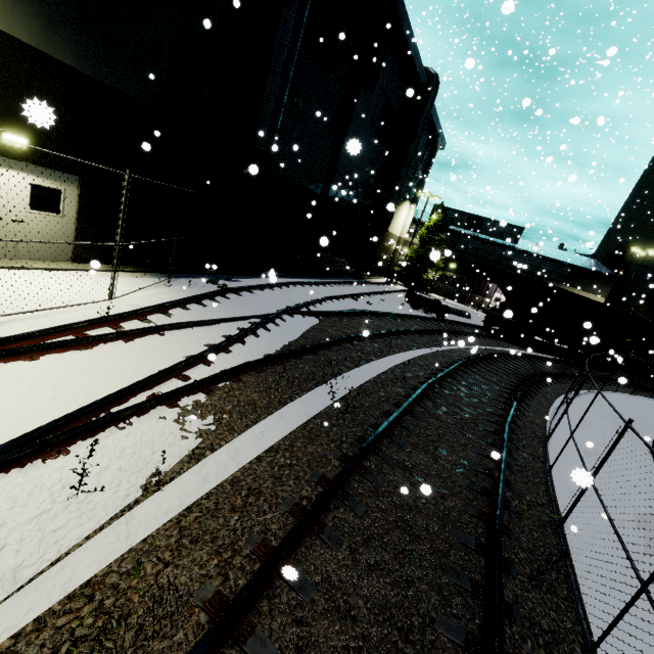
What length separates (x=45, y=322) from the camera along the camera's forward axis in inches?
240

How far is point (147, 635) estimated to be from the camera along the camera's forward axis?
2.48 m

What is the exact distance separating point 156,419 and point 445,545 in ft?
13.8

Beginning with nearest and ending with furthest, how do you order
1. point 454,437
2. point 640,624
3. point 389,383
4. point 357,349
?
1. point 640,624
2. point 454,437
3. point 389,383
4. point 357,349

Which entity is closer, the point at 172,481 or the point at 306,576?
the point at 306,576

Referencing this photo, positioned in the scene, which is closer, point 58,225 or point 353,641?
point 353,641

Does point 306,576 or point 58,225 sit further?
point 58,225

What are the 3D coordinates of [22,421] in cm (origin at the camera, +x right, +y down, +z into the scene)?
(-360, 112, 387)

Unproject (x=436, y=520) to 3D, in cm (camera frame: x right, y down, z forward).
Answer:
(152, 269, 454)

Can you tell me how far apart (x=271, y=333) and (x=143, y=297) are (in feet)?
11.4

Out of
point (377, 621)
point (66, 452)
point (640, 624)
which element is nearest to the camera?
point (377, 621)

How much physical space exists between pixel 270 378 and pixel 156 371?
2.14 meters

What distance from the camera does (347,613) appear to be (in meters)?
3.06

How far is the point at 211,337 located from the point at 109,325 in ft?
6.47

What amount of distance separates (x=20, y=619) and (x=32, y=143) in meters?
10.00

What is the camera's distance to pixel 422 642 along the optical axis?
3033 mm

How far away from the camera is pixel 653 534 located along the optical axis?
242 inches

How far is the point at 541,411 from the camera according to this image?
10758 millimetres

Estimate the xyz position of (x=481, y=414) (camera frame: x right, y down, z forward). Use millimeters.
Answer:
(4098, 2313, 8656)

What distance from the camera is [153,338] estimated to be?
6.75 metres

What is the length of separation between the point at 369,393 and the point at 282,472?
12.1 ft

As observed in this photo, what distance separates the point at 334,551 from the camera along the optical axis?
11.8 ft

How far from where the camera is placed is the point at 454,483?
5449 millimetres
